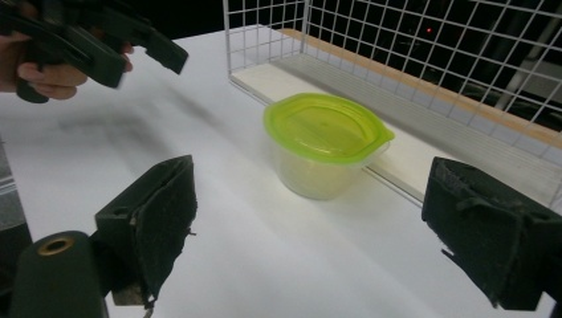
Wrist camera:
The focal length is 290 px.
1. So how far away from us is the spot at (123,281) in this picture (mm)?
The camera is 67 millimeters from the spot at (123,281).
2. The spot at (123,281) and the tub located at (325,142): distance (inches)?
Roughly 7.7 inches in a straight line.
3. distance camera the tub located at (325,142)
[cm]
Roughly 24.4 centimeters.
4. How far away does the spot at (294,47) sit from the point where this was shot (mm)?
Maybe 565 millimeters.
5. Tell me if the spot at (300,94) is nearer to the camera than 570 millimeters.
Yes.
